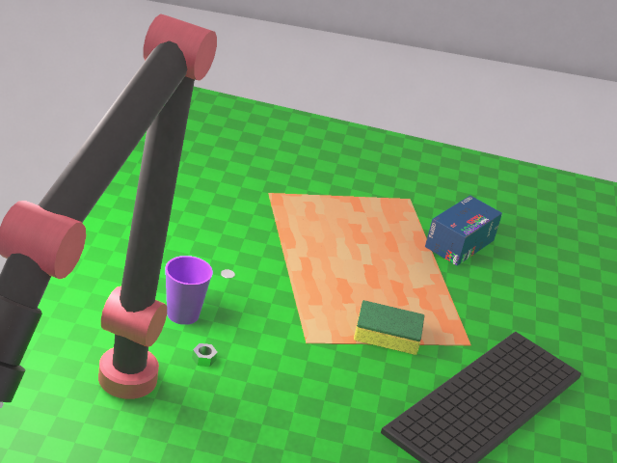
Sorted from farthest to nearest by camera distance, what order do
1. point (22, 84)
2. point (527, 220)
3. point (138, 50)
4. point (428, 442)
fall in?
point (138, 50) → point (22, 84) → point (527, 220) → point (428, 442)

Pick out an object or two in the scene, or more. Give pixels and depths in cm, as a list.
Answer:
- sponge [389,327]: 190.4 cm
- cup [186,287]: 182.9 cm

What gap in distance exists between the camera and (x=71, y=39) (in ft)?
14.823

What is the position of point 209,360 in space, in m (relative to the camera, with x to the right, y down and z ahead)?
(-0.148, 0.193, 1.805)

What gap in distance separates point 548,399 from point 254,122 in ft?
2.916

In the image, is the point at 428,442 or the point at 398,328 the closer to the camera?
the point at 428,442

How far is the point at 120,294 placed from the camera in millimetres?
1663

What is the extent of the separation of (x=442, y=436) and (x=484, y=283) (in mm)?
431

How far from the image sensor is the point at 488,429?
5.824 ft

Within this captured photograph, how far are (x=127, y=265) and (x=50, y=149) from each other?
2.334 m

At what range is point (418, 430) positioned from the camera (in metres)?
1.749

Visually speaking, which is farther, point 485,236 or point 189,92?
point 485,236

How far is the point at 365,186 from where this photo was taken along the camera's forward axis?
2304 millimetres

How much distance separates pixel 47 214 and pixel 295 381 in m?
0.646

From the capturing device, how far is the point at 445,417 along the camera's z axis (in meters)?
1.782

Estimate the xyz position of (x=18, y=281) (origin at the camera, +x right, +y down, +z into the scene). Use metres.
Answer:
(-0.305, 0.052, 1.266)

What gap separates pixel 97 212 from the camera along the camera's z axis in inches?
82.31

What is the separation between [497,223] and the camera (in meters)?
2.191
